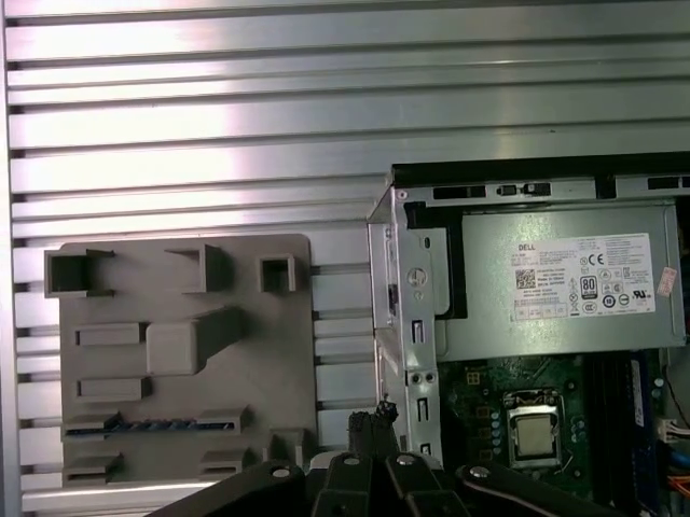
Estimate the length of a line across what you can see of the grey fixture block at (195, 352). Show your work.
Actual size ≈ 2.8 cm
Opposite edges: (188, 320), (199, 370)
Size in pixels = √((199 - 188)² + (370 - 320)²) = 51 px
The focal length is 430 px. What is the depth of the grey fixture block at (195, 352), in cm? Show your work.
Distance = focal length × actual size / size in pixels = 430 × 2.8 / 51 = 23.6 cm
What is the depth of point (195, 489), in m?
0.364
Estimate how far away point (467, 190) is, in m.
0.216
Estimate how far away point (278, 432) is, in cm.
36.2
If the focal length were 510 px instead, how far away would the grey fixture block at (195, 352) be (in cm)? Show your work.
Distance = focal length × actual size / size in pixels = 510 × 2.8 / 51 = 28.0 cm
